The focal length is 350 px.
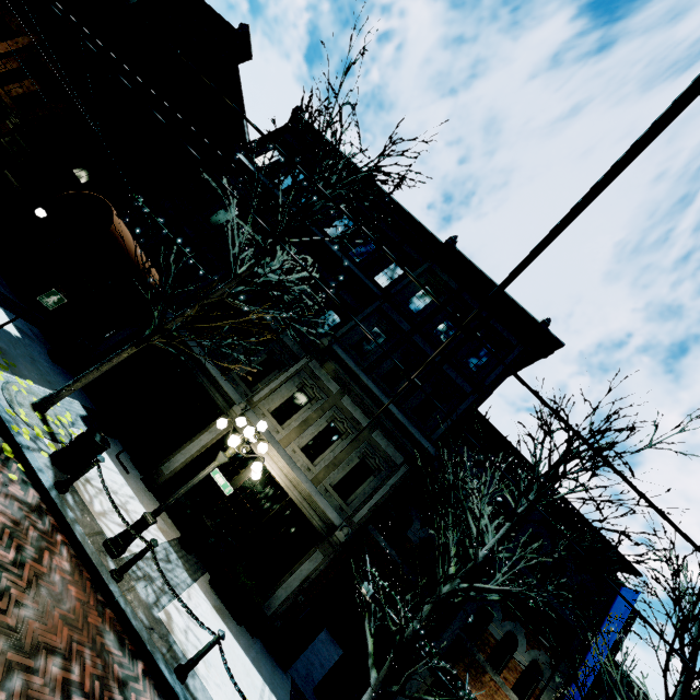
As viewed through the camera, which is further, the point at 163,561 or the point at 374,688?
the point at 163,561

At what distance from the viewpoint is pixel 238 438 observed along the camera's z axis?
7.20 metres

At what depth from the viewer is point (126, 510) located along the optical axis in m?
8.45

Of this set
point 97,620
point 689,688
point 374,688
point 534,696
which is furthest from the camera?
point 534,696

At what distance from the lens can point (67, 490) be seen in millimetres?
6738

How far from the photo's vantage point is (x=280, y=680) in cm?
916

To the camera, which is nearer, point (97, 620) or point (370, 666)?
point (97, 620)

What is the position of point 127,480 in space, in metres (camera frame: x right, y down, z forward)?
(-6.17, 3.62, 9.70)

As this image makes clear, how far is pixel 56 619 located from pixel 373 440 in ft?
28.1

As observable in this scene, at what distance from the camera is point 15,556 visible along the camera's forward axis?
5.00m

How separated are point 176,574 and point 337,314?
31.2 feet

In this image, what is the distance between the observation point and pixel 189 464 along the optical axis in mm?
11039

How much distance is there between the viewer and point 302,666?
11227mm

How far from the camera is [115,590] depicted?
605 centimetres

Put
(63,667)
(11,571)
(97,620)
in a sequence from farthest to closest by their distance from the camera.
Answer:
(97,620) > (11,571) > (63,667)

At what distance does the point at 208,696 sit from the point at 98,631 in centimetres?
244

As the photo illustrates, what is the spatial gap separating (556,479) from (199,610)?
8.50m

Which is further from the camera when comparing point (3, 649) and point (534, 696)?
point (534, 696)

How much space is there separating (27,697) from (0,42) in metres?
25.9

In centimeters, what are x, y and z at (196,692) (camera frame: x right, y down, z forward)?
(-264, 588, 600)

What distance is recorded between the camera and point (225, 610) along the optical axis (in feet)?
30.5

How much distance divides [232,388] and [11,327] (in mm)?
6447

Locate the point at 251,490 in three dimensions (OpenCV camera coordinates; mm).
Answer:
(-3104, 4408, 10977)
